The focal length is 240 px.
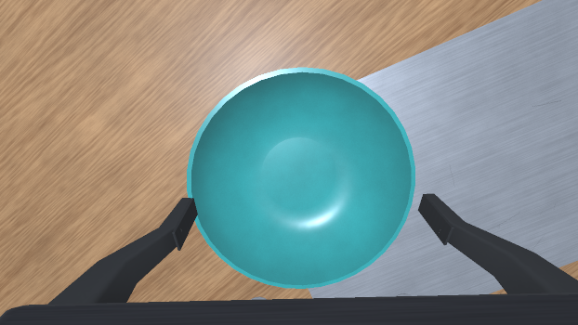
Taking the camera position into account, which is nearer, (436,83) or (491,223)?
(436,83)

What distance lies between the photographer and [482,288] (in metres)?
0.23

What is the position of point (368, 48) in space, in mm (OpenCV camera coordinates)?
(63, -90, 187)

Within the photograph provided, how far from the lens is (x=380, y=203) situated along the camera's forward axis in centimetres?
18.7

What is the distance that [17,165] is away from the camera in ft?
0.65

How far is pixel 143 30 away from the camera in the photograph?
0.18 meters

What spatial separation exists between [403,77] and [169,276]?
0.27 meters

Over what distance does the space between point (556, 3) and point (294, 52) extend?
208 mm

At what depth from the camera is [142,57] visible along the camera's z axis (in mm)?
184

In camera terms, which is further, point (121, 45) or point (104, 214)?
point (104, 214)

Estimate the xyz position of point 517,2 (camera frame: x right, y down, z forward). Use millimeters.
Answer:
(178, -125, 184)

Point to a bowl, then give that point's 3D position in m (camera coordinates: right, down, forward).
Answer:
(301,177), at (0.011, 0.013, 0.201)

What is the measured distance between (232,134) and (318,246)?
11.6 cm

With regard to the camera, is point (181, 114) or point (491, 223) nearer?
point (181, 114)

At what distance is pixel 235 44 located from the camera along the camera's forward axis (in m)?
0.18

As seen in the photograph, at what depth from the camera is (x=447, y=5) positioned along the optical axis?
183mm

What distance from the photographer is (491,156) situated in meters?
0.21
